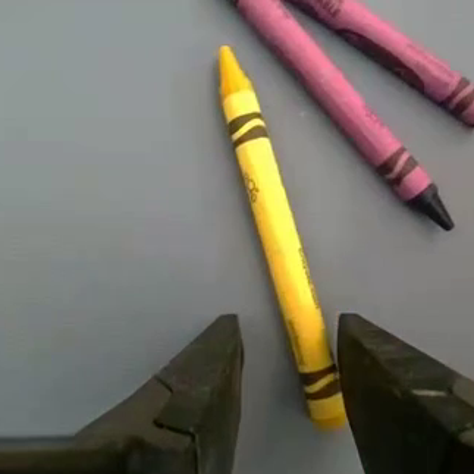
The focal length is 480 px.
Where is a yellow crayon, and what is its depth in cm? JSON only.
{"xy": [275, 234], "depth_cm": 10.9}
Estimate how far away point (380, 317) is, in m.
0.118
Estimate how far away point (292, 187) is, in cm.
11.7
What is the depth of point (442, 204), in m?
0.122
